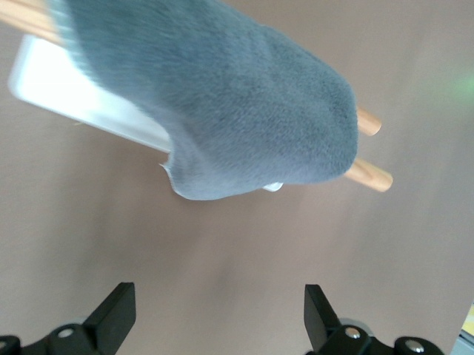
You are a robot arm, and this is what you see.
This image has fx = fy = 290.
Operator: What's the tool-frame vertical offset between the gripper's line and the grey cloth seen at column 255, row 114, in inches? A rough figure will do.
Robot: up: 4
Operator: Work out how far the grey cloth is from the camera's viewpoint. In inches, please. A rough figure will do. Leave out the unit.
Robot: 5
